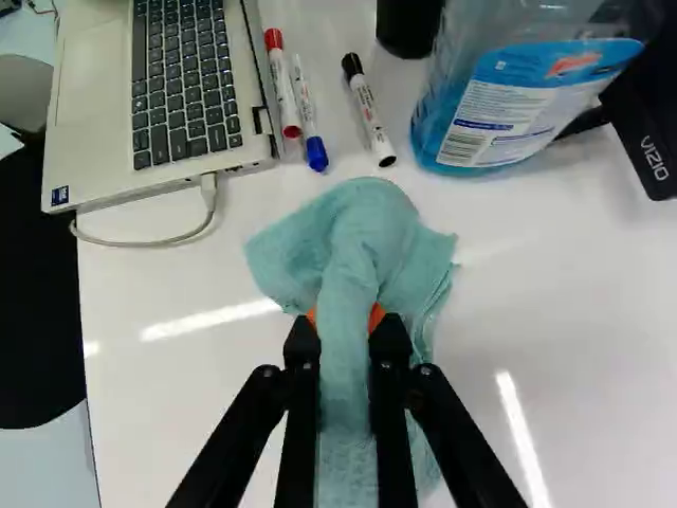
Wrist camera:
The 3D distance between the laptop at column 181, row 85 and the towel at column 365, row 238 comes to 25.5 centimetres.
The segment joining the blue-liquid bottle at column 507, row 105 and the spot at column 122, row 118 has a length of 33.2 centimetres.
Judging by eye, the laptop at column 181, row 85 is 24.5 centimetres from the camera.
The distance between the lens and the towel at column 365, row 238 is 15.2 centimetres.
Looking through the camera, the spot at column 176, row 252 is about 22.6 centimetres away.
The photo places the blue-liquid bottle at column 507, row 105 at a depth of 14.6 centimetres.
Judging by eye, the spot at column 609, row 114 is 18.7 centimetres from the camera.
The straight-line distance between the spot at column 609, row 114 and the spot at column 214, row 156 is 32.7 centimetres.
